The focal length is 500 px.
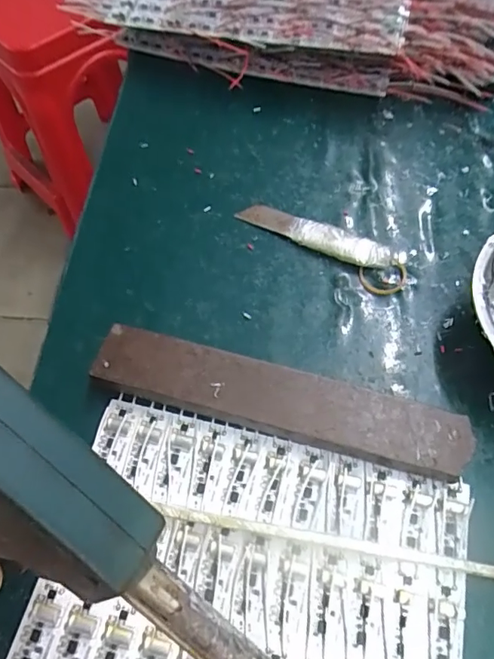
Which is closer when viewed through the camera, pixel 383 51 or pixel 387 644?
pixel 387 644

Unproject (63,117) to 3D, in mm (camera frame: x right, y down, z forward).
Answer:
(-380, -440, 1048)

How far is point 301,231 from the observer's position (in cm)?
32.6

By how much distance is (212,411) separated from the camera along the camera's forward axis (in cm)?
26.1

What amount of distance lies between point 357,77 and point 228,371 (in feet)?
0.878

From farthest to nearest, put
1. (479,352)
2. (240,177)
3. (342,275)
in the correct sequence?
(240,177), (342,275), (479,352)

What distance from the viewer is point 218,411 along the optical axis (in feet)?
0.850

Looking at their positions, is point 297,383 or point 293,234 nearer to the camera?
point 297,383

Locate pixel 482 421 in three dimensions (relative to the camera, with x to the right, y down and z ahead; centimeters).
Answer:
(12.9, 5.0, 26.8)

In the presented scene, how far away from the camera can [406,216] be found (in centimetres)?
33.4

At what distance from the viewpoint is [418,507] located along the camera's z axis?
0.802 feet

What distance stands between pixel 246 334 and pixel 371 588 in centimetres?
15.0

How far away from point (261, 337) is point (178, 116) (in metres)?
0.191

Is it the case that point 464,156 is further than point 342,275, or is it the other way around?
point 464,156

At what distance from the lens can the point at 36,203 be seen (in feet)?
4.595

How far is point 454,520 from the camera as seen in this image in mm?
242

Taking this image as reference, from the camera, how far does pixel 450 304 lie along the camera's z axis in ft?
0.989

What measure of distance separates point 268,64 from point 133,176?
14.2 centimetres

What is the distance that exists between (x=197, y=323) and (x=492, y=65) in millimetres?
262

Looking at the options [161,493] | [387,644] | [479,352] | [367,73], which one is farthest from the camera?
[367,73]

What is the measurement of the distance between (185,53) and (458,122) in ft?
0.745

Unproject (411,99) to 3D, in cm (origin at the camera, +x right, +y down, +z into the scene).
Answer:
(12.3, -17.2, 37.6)

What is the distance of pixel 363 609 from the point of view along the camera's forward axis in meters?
0.224
